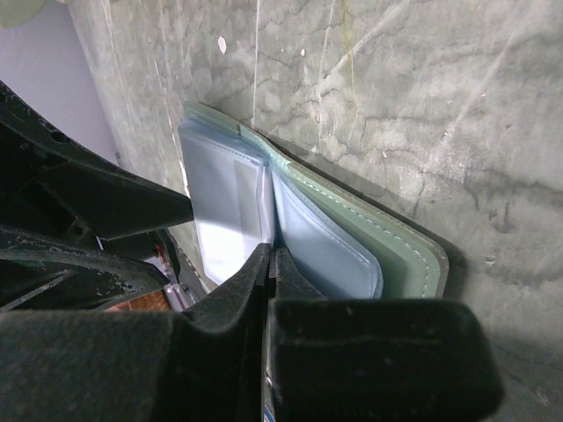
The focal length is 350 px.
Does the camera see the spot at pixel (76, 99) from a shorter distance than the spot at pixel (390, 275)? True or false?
false
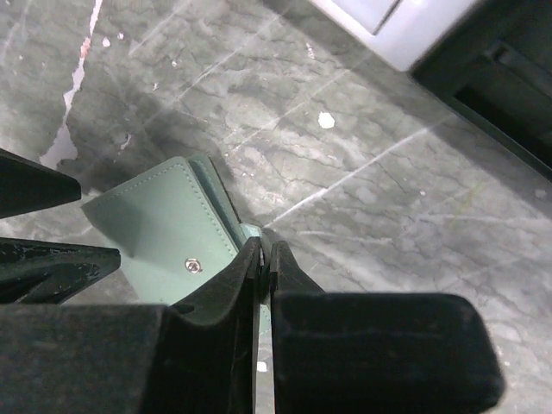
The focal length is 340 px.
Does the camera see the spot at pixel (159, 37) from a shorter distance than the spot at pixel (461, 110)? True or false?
false
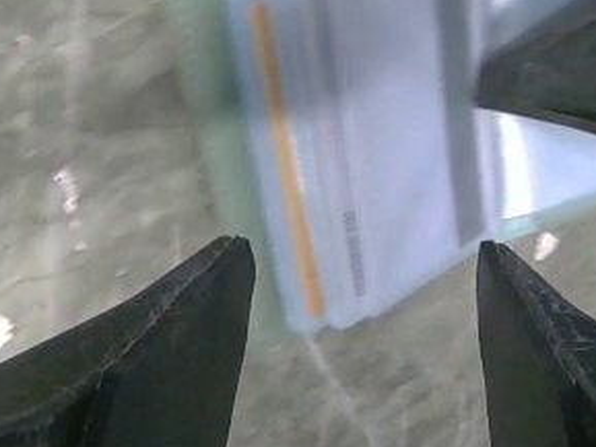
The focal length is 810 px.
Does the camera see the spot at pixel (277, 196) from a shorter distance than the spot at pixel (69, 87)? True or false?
false
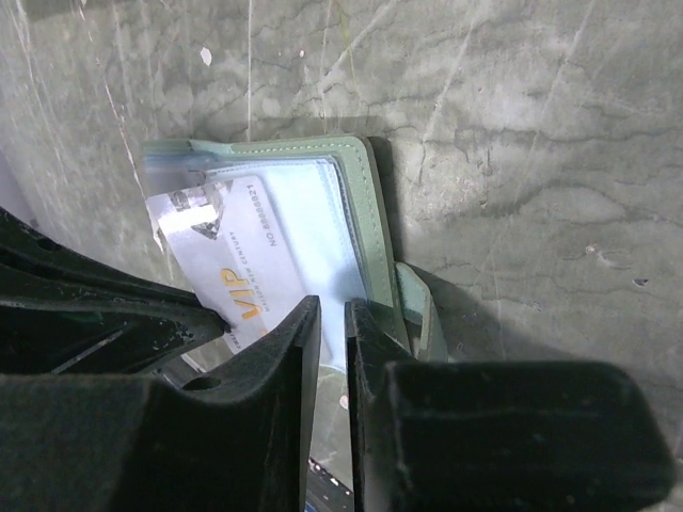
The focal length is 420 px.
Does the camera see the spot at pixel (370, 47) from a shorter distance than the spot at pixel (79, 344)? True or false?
true
